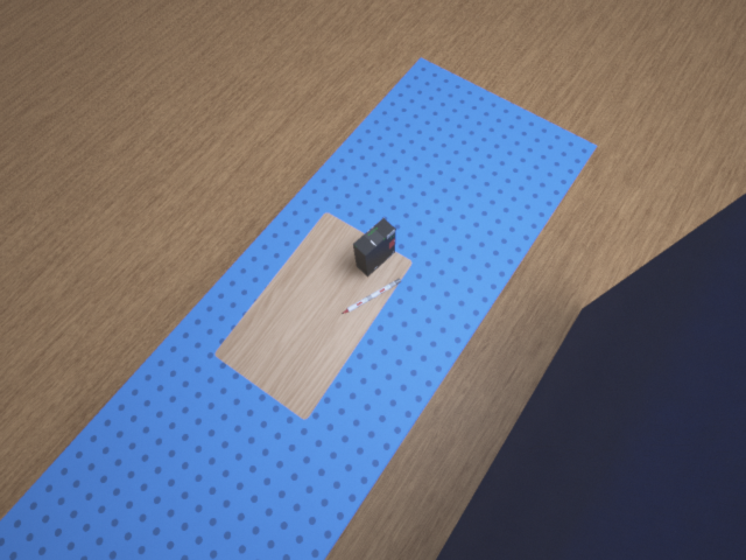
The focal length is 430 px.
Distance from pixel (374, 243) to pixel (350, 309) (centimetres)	15 cm
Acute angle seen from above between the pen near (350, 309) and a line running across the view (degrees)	31 deg
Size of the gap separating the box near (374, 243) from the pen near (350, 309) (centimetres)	4 cm
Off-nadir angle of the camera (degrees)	21 deg
